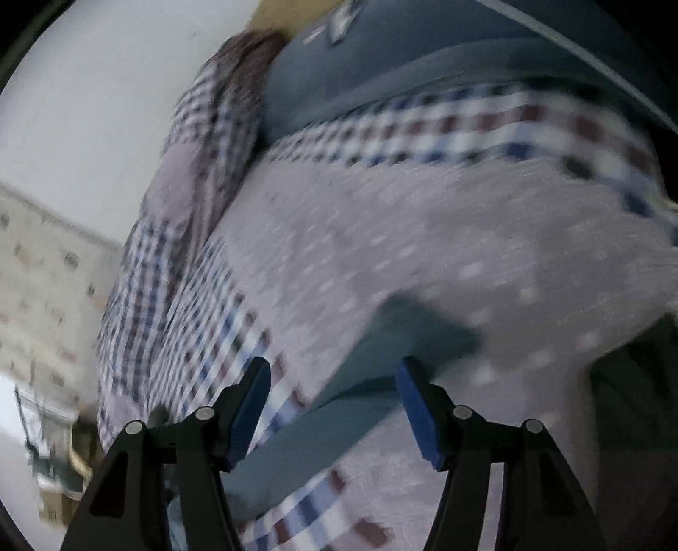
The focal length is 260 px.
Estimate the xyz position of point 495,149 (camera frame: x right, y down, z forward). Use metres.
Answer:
(0.120, -0.108, 0.146)

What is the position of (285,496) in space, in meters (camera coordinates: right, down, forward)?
(-0.041, 0.171, 0.170)

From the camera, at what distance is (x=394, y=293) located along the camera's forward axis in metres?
0.185

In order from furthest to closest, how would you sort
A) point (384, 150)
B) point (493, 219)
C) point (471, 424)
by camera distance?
1. point (384, 150)
2. point (493, 219)
3. point (471, 424)

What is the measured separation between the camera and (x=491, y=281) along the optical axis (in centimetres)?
12.4

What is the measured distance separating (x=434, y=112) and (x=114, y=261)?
51.17 inches

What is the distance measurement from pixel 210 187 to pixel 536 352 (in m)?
0.737

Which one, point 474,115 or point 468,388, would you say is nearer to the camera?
point 468,388

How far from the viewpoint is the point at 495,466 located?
0.087m

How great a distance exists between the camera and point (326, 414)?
17.1cm

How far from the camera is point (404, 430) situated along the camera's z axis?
126 millimetres

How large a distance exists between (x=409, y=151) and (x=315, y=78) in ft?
0.955

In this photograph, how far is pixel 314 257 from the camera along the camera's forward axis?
279 mm

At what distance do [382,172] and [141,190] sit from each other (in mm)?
1102

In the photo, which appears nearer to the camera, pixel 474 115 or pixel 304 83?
pixel 474 115

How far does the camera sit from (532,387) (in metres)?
0.087

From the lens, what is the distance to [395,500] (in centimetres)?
10.9

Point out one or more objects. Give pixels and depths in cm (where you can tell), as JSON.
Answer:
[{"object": "dark blue pillow", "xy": [381, 63]}, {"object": "cover", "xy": [423, 237], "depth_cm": 18.6}]
